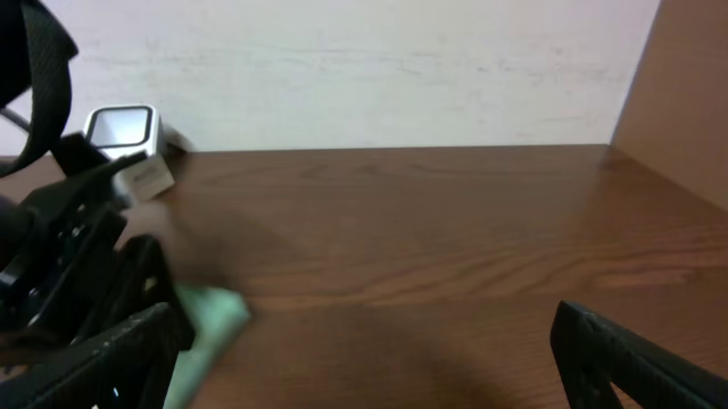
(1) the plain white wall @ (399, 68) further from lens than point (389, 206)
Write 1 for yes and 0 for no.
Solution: 1
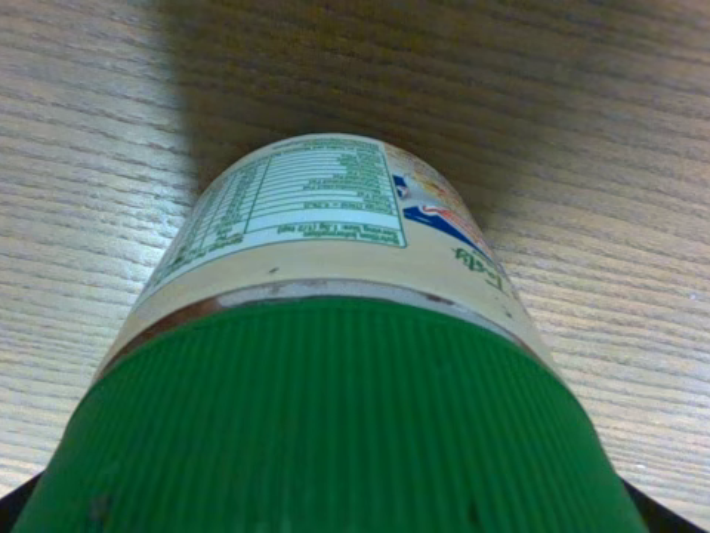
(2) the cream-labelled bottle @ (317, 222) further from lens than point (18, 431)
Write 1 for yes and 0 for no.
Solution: 0
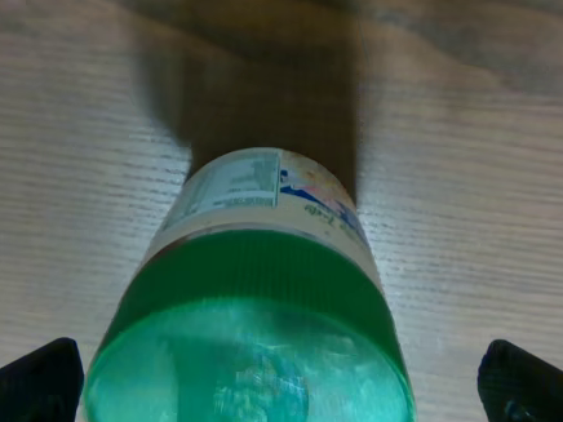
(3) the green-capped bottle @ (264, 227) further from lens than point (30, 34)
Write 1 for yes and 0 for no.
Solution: 0
